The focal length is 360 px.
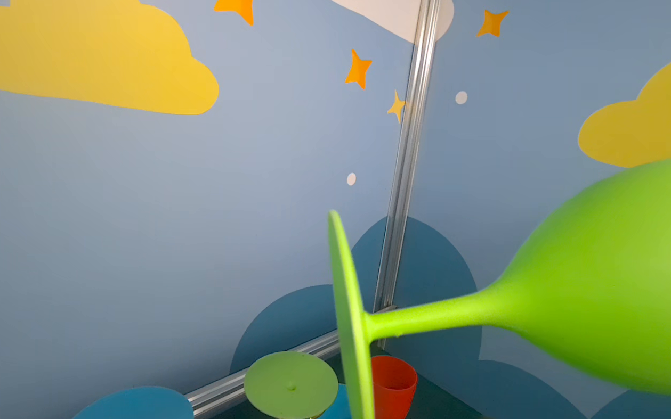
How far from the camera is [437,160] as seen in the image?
0.79 metres

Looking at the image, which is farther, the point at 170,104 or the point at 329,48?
the point at 329,48

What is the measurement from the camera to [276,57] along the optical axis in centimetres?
55.9

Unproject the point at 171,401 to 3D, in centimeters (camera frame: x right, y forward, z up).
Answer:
(-11.7, 25.5, -12.9)

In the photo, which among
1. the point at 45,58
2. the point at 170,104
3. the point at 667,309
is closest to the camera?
the point at 667,309

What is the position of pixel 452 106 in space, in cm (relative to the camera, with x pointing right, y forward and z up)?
(25.0, 76.2, 19.9)

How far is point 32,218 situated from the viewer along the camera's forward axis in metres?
0.40

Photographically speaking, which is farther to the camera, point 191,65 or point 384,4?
point 384,4

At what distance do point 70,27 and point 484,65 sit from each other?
65.3 cm

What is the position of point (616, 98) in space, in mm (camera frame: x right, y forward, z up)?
(452, 567, 164)

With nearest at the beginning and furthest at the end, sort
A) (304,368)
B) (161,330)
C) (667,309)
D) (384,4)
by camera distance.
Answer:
(667,309) < (304,368) < (161,330) < (384,4)

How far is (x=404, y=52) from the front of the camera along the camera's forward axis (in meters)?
0.76

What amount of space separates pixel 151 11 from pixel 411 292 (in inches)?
27.89

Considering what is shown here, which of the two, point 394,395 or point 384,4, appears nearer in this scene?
point 394,395

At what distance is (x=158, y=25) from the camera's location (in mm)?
443

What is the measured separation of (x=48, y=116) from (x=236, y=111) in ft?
0.70

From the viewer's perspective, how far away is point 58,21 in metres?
0.38

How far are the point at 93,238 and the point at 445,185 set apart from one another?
636 mm

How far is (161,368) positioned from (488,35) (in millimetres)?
792

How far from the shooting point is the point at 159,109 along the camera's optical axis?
0.46 meters

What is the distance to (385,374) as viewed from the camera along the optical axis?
55.8 centimetres

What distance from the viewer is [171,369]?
55.5cm

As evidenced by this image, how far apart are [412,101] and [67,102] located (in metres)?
0.61
